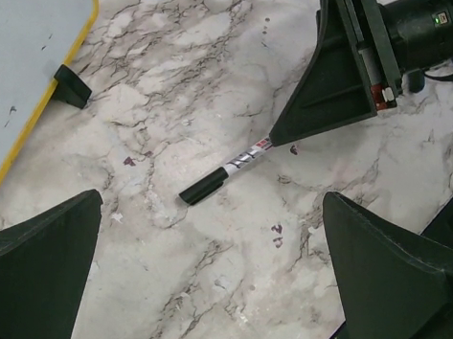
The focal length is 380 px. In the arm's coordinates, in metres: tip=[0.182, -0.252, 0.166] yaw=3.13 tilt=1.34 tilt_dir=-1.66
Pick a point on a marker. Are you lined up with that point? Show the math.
Marker: at (202, 189)
Spot straight below the gripper: (155, 263)
Error right in the picture ≈ 0.030 m
Error up in the picture ≈ 0.056 m
Picture right, in the arm's axes = (cos(yaw), sin(yaw)) = (cos(3.13), sin(3.13)) = (-1.000, 0.012)
Picture up, in the arm's axes = (-sin(yaw), cos(yaw)) = (-0.012, -1.000)
Move = error right × picture right + error up × picture up = 0.030 × (-1.000, 0.012) + 0.056 × (-0.012, -1.000) = (-0.031, -0.056) m
Target = tip + move = (0.182, -0.252) + (-0.031, -0.056) = (0.151, -0.308) m
Length of the move = √((-0.031)² + (-0.056)²) = 0.064 m
Lined up (within 0.02 m)? 0.064 ≥ 0.02, so no
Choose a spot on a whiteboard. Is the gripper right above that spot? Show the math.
Whiteboard: at (9, 7)
Spot straight below the gripper: (155, 263)
Error right in the picture ≈ -0.120 m
Error up in the picture ≈ 0.146 m
Picture right, in the arm's axes = (cos(yaw), sin(yaw)) = (cos(3.13), sin(3.13)) = (-1.000, 0.012)
Picture up, in the arm's axes = (-sin(yaw), cos(yaw)) = (-0.012, -1.000)
Move = error right × picture right + error up × picture up = -0.120 × (-1.000, 0.012) + 0.146 × (-0.012, -1.000) = (0.118, -0.147) m
Target = tip + move = (0.182, -0.252) + (0.118, -0.147) = (0.300, -0.399) m
Length of the move = √(0.118² + (-0.147)²) = 0.189 m
Lined up (within 0.02 m)? 0.189 ≥ 0.02, so no
